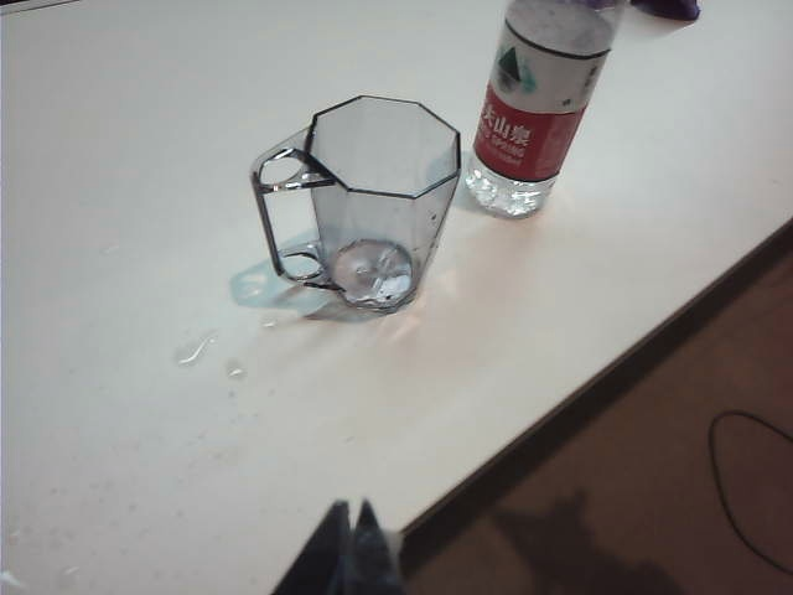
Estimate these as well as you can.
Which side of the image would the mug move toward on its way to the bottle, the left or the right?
right
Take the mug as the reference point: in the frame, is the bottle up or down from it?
up
